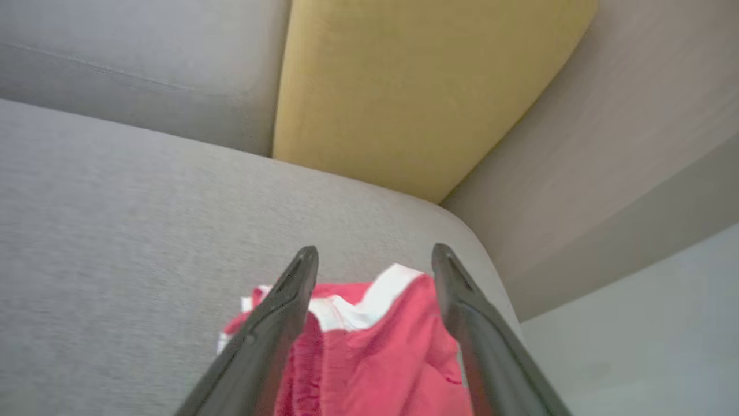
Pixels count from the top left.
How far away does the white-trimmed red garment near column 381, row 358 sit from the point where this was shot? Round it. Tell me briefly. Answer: It's about 6 in away.
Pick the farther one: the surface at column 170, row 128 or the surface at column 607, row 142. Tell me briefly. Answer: The surface at column 170, row 128 is farther.
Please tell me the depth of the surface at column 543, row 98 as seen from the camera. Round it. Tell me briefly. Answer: The depth is 15 in.
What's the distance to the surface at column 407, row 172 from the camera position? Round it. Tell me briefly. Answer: Estimated at 17 in.
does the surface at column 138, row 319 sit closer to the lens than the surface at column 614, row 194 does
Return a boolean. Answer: true
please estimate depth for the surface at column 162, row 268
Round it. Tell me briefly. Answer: The depth is 7 in.
